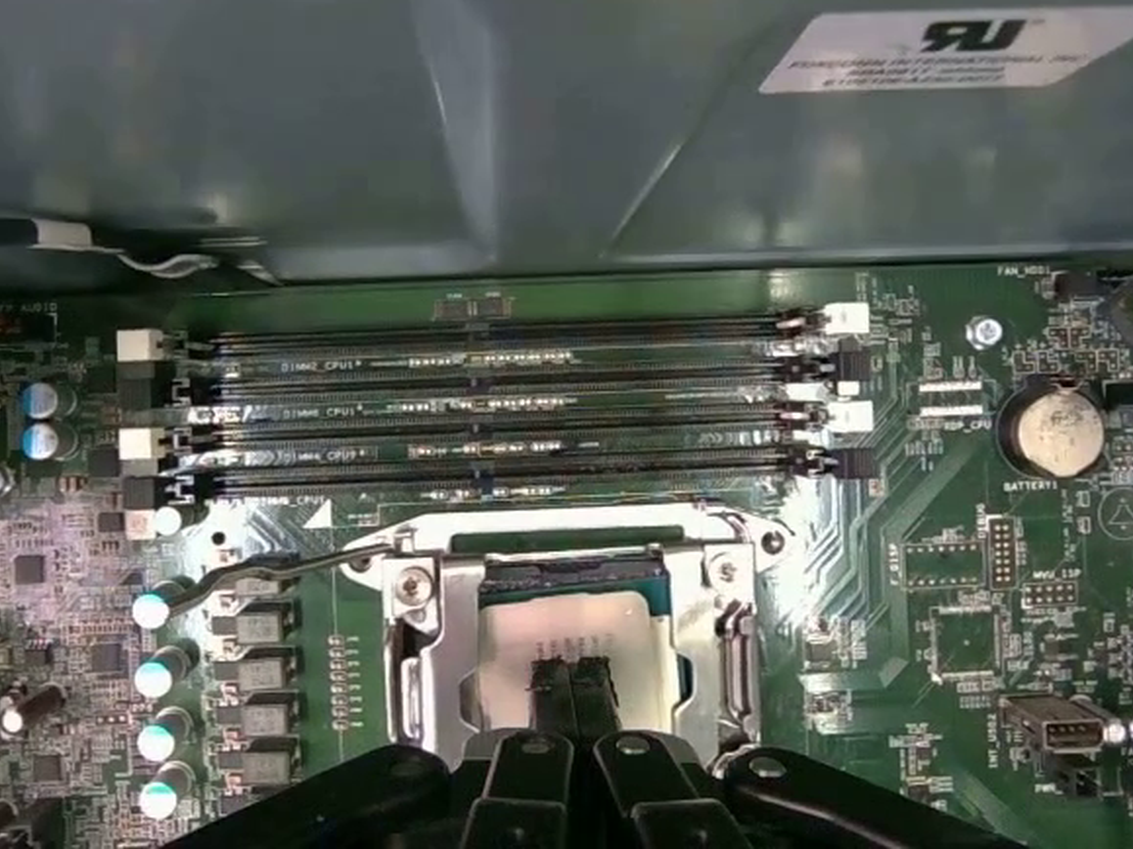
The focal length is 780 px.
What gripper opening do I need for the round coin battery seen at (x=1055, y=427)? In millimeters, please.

23 millimeters

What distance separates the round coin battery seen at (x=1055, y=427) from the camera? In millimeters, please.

174 millimeters.

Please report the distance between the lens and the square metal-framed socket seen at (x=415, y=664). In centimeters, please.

Depth: 17 centimeters.

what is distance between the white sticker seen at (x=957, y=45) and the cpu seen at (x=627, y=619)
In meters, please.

About 0.13 meters, straight-line.

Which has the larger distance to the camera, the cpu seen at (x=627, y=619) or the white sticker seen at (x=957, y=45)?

The cpu is the more distant one.

